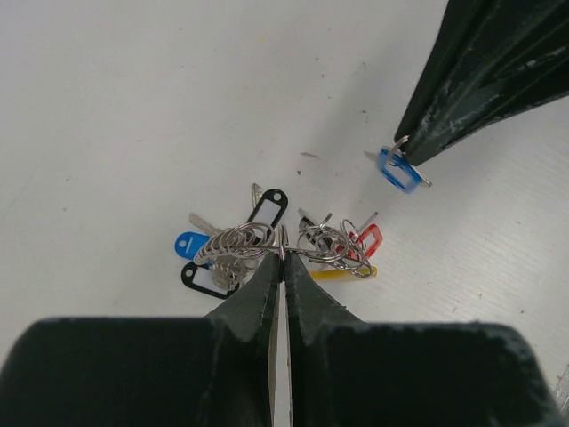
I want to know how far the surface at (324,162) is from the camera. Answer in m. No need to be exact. 0.28 m
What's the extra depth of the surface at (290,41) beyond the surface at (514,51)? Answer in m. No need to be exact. 0.21 m
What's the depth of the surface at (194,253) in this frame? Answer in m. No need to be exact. 0.28 m
